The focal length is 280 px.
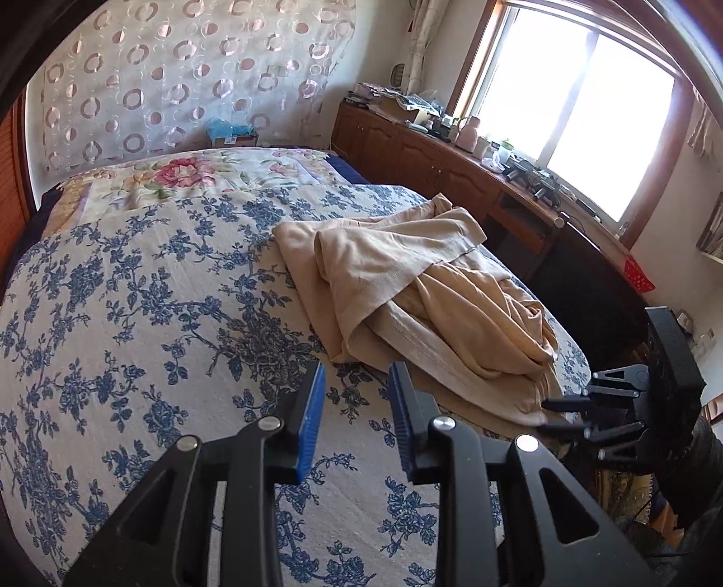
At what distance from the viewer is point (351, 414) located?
178mm

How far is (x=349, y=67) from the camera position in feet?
5.227

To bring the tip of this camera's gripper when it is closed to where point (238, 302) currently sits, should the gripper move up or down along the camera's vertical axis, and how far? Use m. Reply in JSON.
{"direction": "up", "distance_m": 0.033}

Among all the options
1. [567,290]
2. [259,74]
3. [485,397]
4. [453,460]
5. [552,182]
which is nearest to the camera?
[453,460]

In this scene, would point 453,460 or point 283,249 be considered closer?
point 453,460

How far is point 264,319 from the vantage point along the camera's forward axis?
212 mm

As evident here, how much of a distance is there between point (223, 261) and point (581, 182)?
5.986ft

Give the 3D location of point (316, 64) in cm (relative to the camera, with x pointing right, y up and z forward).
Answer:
(-30.9, 167.9, 143.4)

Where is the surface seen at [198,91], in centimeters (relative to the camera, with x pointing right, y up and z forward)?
(-103.8, 134.7, 118.4)

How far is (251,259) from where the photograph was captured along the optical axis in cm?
25.5

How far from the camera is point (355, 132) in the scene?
5.928 ft

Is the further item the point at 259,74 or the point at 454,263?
the point at 259,74

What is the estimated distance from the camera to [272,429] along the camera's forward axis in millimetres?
74

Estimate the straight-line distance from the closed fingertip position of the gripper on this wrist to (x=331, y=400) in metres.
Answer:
0.064

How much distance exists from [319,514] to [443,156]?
1596 mm

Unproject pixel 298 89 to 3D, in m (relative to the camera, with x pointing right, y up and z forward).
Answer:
(-0.434, 1.511, 1.539)

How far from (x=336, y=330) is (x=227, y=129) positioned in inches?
73.30

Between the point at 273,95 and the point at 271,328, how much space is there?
2.012 metres

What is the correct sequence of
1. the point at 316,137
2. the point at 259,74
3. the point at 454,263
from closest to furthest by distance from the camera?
1. the point at 454,263
2. the point at 259,74
3. the point at 316,137

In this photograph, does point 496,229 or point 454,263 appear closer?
point 454,263

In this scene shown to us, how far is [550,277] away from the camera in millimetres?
687

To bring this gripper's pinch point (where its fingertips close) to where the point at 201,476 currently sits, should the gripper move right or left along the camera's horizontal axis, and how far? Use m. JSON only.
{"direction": "left", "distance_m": 0.044}

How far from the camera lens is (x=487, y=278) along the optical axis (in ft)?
0.818

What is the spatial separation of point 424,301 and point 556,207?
4.735ft

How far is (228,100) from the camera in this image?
4.449 ft

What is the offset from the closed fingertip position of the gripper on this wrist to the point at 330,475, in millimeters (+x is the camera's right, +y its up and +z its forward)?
(-17, -72, 14)

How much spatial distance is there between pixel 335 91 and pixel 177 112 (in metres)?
1.187
